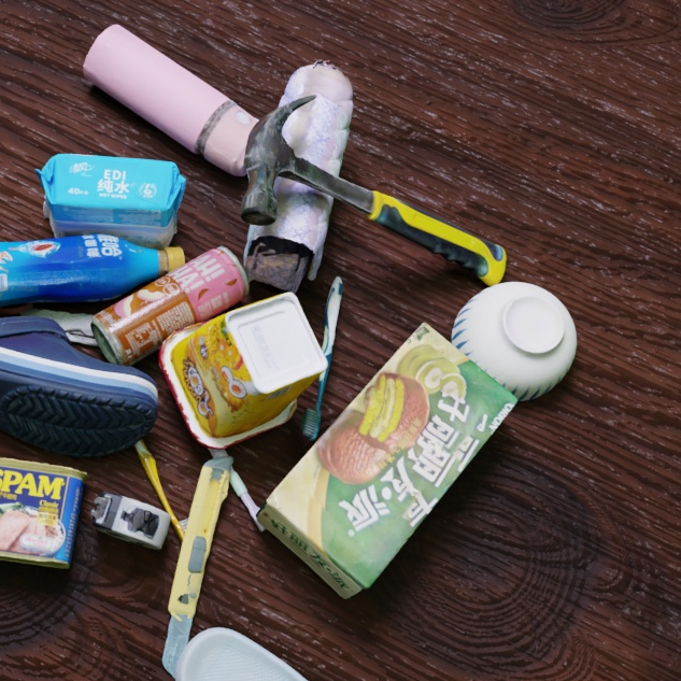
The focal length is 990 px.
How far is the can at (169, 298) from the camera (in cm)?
92.9
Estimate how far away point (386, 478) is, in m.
0.857
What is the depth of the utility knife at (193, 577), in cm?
87.5
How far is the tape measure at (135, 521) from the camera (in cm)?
86.4
